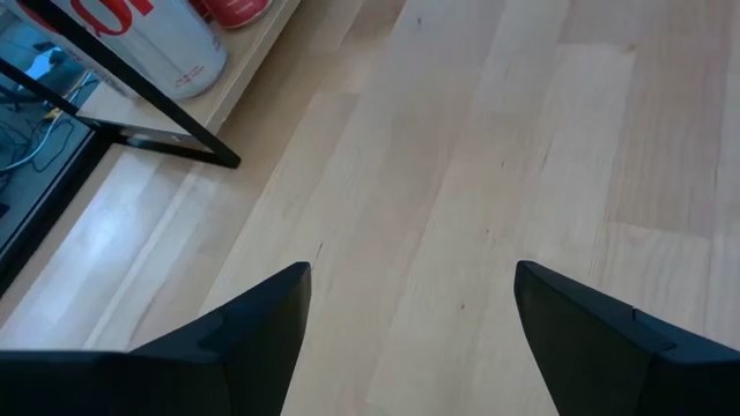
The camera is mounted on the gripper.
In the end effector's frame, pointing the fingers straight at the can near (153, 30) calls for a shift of 16.1 cm to the left and 8.6 cm up.
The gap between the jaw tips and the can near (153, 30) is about 25.8 cm.
